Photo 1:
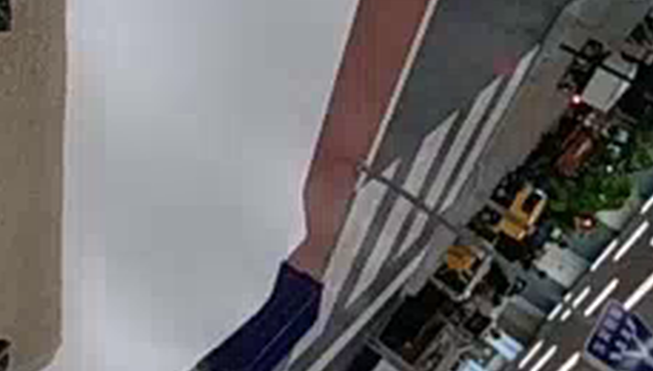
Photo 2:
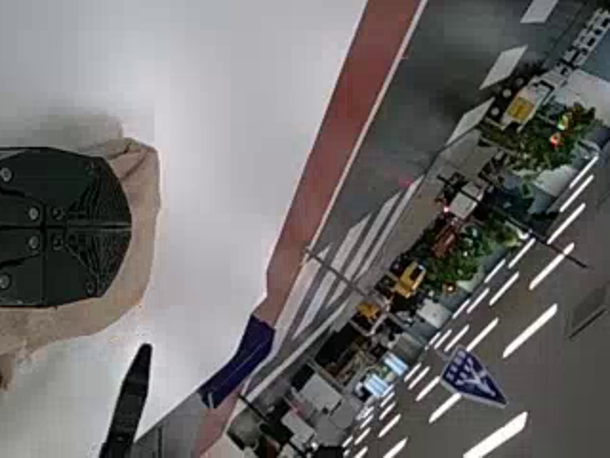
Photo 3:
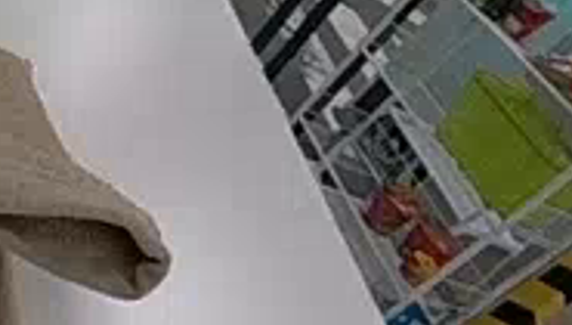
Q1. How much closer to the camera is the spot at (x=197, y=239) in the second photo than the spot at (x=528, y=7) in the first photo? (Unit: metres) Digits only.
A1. 4.60

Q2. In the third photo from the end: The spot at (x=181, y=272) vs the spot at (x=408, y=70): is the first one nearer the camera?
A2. Yes.

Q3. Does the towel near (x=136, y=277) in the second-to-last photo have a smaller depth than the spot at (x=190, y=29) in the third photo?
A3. Yes.

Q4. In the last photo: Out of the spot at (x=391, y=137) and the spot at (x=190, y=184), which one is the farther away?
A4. spot at (x=391, y=137)

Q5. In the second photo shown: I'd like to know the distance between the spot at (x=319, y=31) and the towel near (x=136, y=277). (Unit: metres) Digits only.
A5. 0.34

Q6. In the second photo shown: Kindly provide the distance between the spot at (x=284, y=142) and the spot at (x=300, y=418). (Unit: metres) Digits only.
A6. 8.16

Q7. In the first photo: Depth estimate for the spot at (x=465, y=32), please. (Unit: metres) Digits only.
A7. 4.09

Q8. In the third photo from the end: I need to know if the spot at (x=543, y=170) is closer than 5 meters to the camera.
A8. No.

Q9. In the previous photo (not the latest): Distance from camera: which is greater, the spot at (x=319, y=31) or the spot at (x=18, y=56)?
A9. spot at (x=319, y=31)

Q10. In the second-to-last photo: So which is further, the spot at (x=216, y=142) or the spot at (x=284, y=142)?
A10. spot at (x=284, y=142)

